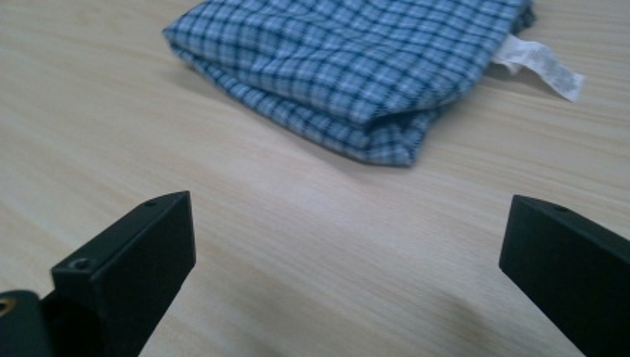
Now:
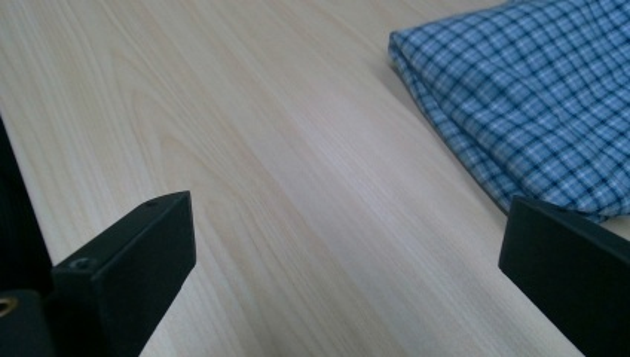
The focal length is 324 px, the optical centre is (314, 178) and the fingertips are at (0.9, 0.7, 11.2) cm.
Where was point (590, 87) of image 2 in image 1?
[371, 2]
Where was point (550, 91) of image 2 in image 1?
[334, 19]
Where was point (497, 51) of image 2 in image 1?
[265, 3]
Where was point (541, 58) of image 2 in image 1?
out of view
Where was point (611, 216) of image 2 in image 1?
[436, 107]
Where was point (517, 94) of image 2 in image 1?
[294, 30]
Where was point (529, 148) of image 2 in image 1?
[319, 73]
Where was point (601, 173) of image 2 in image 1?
[398, 67]
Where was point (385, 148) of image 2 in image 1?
[191, 145]
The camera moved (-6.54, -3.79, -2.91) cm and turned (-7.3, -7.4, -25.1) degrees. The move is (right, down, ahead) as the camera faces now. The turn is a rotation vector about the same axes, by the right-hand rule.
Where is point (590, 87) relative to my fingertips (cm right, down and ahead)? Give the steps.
Same point in image 1: (371, 2)
Lens distortion: small
With the camera's turn undone = (371, 2) rotated by (7.3, 7.4, 25.1) degrees = (510, -8)
Disparity in y = -8 − 87 = -95 px
Pixels from centre = -8 − 178 = -186 px
Depth = (focal length × move down − pixels from centre × move ahead) ÷ disparity = (324 × (-3.79) − (-186) × (-2.91)) ÷ (-95) = (-1227.96 − 541.26) ÷ (-95) = -1769.22 ÷ (-95) = 18.6 cm
Right of the camera ≈ 16.0 cm
Down from the camera ≈ -5.3 cm
Offset = (right, down, depth) − fingertips = (16.0, -5.3, 18.6) − (0.9, 0.7, 11.2) = (15.1, -6.0, 7.4) cm
Between the fingers? no
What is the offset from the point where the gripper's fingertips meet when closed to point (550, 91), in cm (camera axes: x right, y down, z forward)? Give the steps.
Same point in image 1: (334, 19)
Lens distortion: small
With the camera's turn undone = (334, 19) rotated by (7.3, 7.4, 25.1) degrees = (461, -4)
Disparity in y = -4 − 91 = -95 px
Pixels from centre = -4 − 178 = -182 px
Depth = (focal length × move down − pixels from centre × move ahead) ÷ disparity = (324 × (-3.79) − (-182) × (-2.91)) ÷ (-95) = (-1227.96 − 529.62) ÷ (-95) = -1757.58 ÷ (-95) = 18.5 cm
Right of the camera = (x − centre x) × depth ÷ focal length = (550 − 314) × 18.5 ÷ 324 = 13.5 cm
Down from the camera = (y − centre y) × depth ÷ focal length = (91 − 178) × 18.5 ÷ 324 = -5.0 cm
Offset = (right, down, depth) − fingertips = (13.5, -5.0, 18.5) − (0.9, 0.7, 11.2) = (12.6, -5.7, 7.3) cm
Between the fingers? no
